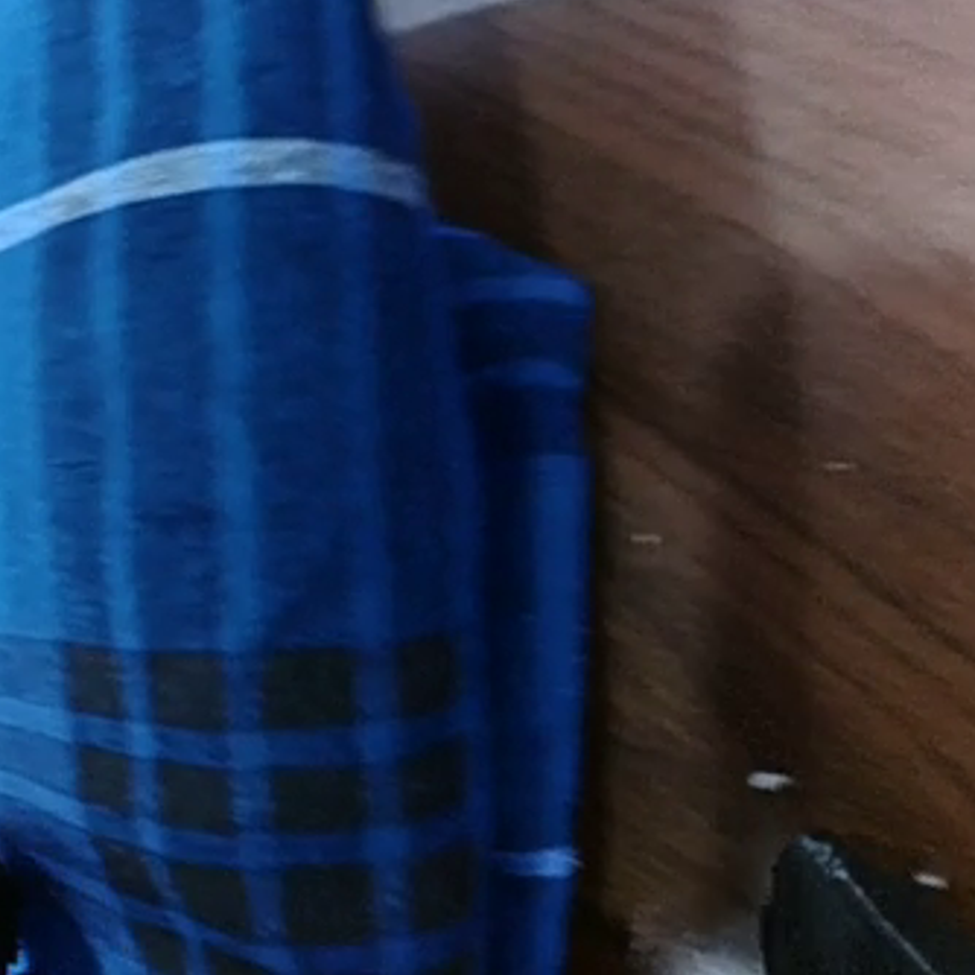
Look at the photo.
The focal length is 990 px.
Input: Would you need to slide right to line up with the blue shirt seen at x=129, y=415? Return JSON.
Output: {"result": false}
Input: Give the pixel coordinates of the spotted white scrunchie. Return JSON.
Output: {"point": null}
